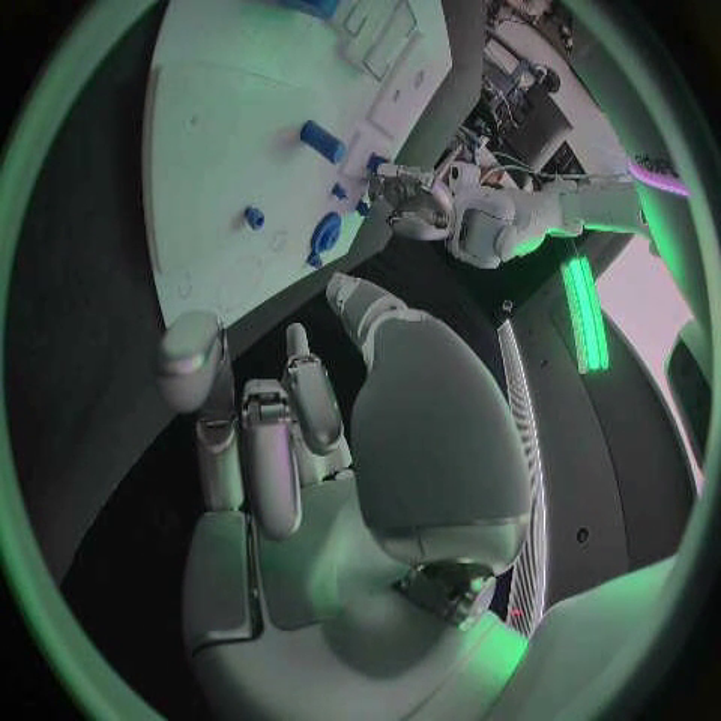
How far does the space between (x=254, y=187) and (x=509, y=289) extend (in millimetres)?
3387

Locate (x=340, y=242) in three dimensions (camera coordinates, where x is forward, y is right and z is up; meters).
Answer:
(0.379, -0.028, 0.187)

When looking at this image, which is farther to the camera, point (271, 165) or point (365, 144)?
point (365, 144)

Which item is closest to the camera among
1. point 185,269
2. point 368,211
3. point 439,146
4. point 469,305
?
point 185,269

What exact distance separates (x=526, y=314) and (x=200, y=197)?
3325 millimetres

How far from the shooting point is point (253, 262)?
0.195 m

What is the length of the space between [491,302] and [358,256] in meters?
2.920

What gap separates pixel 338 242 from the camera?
1.221ft

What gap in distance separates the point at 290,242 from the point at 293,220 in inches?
1.24

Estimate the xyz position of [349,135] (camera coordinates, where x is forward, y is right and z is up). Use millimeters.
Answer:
(176, -6, 202)

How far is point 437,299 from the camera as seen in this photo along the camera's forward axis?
1.937 meters

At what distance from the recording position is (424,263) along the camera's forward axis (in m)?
2.121

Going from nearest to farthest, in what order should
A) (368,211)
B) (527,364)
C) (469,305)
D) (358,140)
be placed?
(358,140)
(368,211)
(527,364)
(469,305)

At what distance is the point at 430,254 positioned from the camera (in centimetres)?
234.7

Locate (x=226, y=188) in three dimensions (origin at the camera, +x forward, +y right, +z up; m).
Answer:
(0.103, -0.087, 0.093)

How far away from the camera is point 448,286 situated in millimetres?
2237

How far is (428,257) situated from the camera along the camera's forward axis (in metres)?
2.274

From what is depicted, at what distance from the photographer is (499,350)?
7.519 feet

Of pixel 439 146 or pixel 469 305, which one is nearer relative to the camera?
pixel 439 146

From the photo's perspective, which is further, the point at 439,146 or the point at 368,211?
the point at 439,146

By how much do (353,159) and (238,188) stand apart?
16.6 cm

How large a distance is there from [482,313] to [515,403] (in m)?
1.397

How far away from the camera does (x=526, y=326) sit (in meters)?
2.104
